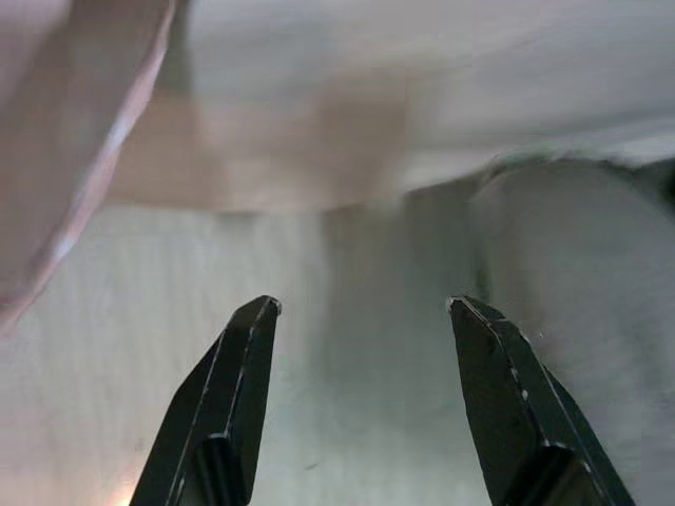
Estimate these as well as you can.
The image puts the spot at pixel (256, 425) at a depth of 9.0 cm.
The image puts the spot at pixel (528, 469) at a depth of 6.8 cm.
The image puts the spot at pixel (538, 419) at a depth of 6.7 cm.
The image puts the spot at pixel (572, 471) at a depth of 6.5 cm.
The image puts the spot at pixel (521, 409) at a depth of 7.1 cm.
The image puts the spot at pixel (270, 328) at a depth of 10.7 cm.
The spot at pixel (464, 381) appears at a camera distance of 10.2 cm.
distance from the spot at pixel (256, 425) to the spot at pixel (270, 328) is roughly 2.4 cm
